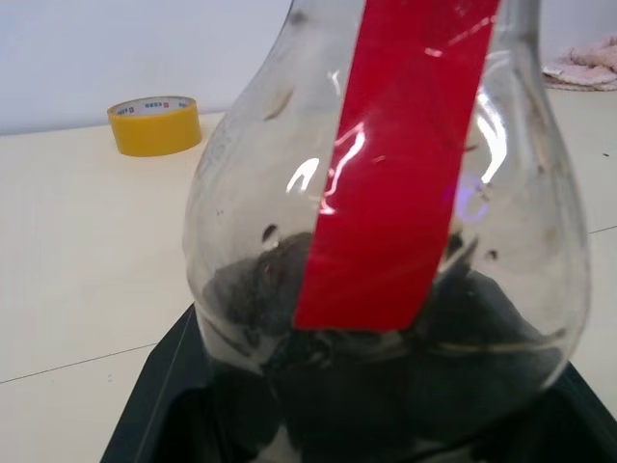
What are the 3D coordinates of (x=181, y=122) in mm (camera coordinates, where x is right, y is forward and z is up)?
(-124, 372, 110)

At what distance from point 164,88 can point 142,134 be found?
0.464ft

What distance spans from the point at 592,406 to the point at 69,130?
1.762 feet

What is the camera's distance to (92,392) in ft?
0.495

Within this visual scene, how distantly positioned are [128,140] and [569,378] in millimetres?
387

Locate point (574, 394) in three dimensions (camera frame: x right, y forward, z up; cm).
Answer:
(4.6, 6.6, -2.8)

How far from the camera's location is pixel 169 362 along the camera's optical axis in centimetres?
6.7

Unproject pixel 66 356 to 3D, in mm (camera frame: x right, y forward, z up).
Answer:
(-106, 166, -54)

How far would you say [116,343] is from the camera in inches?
6.76

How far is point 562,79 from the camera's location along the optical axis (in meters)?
0.560

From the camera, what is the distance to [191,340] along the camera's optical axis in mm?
70

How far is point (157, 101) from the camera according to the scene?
416 millimetres

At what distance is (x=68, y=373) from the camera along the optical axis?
6.26 inches

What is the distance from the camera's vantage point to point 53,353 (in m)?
0.168

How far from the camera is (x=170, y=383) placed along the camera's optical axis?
6.2cm
